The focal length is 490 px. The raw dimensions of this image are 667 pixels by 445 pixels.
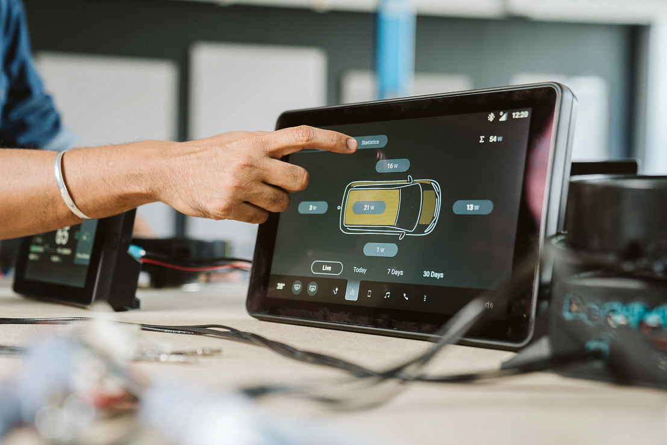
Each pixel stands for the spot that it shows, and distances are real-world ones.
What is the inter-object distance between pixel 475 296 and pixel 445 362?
8cm

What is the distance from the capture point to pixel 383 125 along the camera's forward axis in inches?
22.5

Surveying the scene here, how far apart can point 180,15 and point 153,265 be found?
3.15 metres

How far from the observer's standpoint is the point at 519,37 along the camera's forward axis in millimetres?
3842

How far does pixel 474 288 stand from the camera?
472mm

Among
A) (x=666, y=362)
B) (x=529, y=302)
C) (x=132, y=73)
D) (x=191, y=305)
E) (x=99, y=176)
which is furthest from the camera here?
(x=132, y=73)

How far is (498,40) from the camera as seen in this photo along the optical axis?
383cm

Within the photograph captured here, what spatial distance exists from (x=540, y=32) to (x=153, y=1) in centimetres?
293

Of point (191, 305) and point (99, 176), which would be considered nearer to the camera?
point (99, 176)

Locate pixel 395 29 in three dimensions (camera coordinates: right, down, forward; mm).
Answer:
(350, -1088, 2764)

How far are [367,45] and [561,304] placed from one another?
360 cm

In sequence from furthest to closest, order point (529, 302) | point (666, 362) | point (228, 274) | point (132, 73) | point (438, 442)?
point (132, 73)
point (228, 274)
point (529, 302)
point (666, 362)
point (438, 442)

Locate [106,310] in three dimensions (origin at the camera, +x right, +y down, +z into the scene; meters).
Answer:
(-0.31, 0.12, 0.67)

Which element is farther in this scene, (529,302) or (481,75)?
(481,75)

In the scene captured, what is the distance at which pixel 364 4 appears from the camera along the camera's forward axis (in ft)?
11.5

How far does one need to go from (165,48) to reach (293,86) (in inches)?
37.4

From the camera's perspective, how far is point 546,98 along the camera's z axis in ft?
1.53

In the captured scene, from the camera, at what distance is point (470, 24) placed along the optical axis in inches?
149

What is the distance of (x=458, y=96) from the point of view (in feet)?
1.72

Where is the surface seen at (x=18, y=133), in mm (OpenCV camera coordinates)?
(-1056, -298, 1646)

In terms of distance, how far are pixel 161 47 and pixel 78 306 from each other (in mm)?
3260

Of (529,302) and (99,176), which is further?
(99,176)

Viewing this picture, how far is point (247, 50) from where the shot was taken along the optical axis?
11.7 ft
